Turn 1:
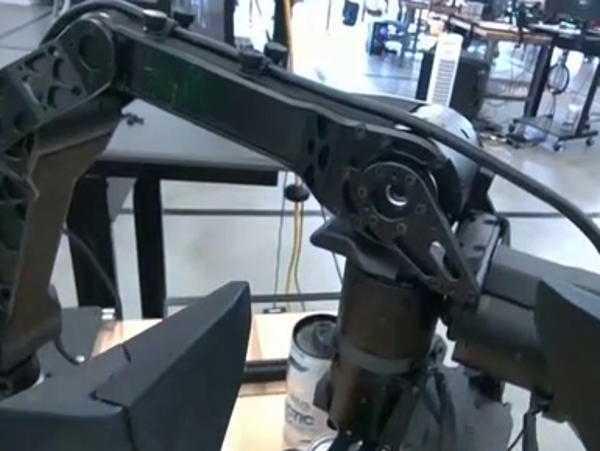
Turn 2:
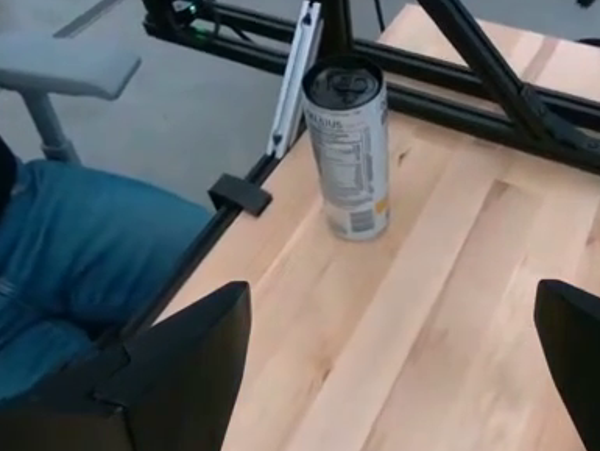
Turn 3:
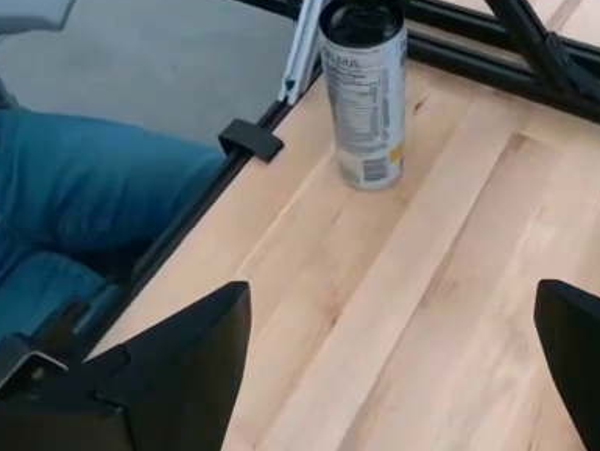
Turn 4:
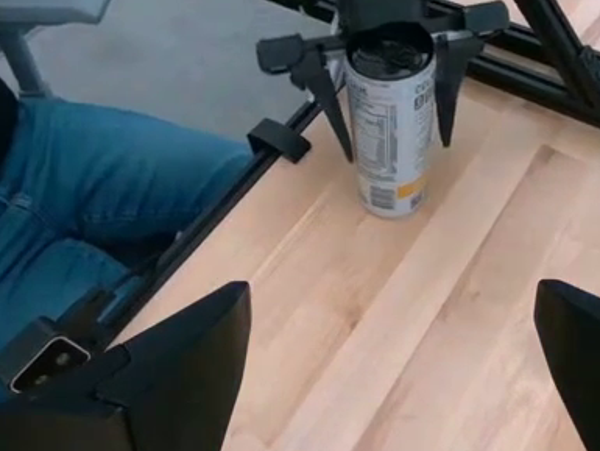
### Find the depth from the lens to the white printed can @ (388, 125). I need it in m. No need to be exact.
0.3 metres from the camera.

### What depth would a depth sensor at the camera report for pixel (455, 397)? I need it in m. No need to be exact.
Depth: 0.3 metres.

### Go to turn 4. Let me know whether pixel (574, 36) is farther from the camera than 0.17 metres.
yes

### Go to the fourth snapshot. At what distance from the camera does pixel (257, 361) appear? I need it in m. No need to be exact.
0.4 metres, roughly.

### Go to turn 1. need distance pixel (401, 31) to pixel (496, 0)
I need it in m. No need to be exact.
~1.2 metres

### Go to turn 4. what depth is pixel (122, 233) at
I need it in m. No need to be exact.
It's 0.7 metres away.

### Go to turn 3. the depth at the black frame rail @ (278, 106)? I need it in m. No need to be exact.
0.5 metres.

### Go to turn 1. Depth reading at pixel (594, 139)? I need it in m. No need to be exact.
4.6 metres, roughly.

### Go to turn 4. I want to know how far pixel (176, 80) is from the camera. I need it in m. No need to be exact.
Its depth is about 1.8 metres.

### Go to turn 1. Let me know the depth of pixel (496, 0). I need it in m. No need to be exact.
Looks like 4.1 metres.

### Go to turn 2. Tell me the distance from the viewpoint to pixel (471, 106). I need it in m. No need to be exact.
Somewhere near 0.5 metres.

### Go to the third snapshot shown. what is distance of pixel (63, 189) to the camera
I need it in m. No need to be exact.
It's roughly 0.7 metres from the lens.

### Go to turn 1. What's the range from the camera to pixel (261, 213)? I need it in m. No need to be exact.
It's roughly 2.9 metres from the lens.

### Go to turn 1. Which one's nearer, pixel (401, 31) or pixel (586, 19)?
Pixel (586, 19) is in front.

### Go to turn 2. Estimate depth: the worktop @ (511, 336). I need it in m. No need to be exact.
0.4 metres.

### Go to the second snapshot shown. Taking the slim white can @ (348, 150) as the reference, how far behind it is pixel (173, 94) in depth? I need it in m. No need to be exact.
Roughly 1.6 metres.

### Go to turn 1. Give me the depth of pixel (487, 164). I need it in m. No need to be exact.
Maybe 0.2 metres.

